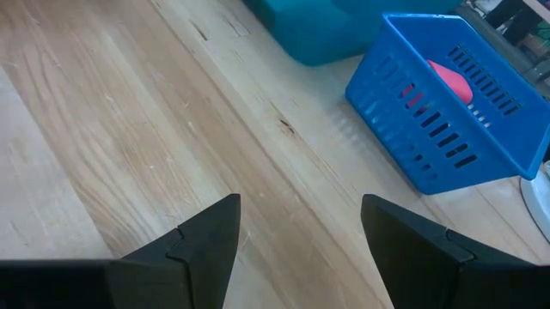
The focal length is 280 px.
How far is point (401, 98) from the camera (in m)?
0.164
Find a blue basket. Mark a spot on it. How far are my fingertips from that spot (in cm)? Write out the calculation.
Where the fingertips would meet: pixel (303, 204), depth: about 10.9 cm
Blue basket: pixel (481, 146), depth: about 13.9 cm
Ahead = object depth - fingertip depth = 13.9 - 10.9 = 3.0 cm
Right of the fingertips: about 9.3 cm
Down from the fingertips: about -2.4 cm
Distance = sqrt(ahead^2 + right^2 + down^2) = sqrt(3.0^2 + 9.3^2 + (-2.4)^2) = 10.1 cm
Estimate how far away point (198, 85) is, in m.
0.145
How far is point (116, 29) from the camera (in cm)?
14.0
